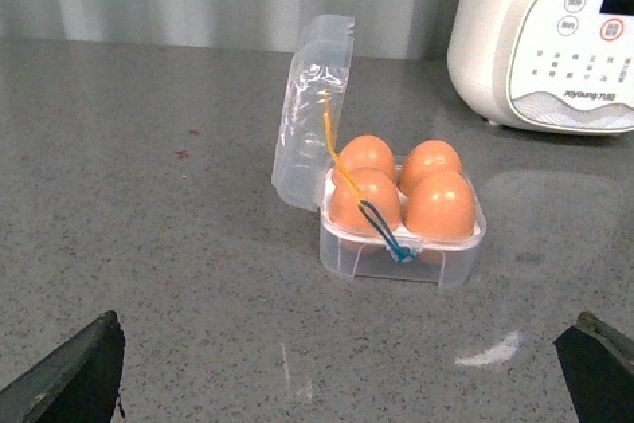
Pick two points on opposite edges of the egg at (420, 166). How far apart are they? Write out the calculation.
True span ≈ 3.8 cm
Endpoints: (401, 175), (455, 152)
Span in the image = √((455 − 401)² + (175 − 152)²) = 59 px
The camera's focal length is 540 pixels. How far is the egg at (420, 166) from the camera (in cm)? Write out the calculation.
Depth = focal length × true span / span in the image = 540 × 3.8 / 59 = 34.8 cm
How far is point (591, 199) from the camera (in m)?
0.433
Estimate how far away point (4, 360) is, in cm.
26.4
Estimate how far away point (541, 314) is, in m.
0.312
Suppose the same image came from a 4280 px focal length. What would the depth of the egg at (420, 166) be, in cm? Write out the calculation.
Depth = focal length × true span / span in the image = 4280 × 3.8 / 59 = 275.7 cm
